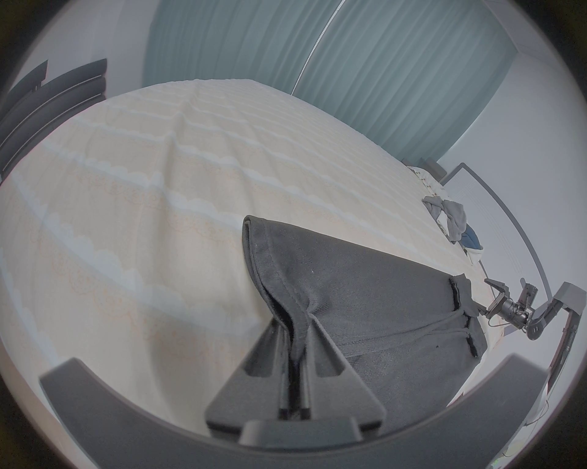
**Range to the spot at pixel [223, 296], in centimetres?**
Looks like 9.1cm.

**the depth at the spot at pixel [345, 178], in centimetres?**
I'd say 28.2cm.

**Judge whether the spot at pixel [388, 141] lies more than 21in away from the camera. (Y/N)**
Y.

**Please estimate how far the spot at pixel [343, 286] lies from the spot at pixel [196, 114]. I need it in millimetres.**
Looks like 343mm.

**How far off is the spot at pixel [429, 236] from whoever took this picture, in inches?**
The camera is 13.8in from the spot at pixel [429, 236].

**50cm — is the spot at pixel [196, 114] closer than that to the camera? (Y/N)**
Y.

